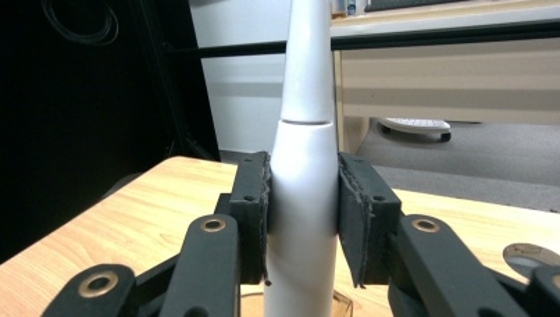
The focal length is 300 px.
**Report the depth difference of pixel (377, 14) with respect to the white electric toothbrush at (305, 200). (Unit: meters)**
About 1.09 m

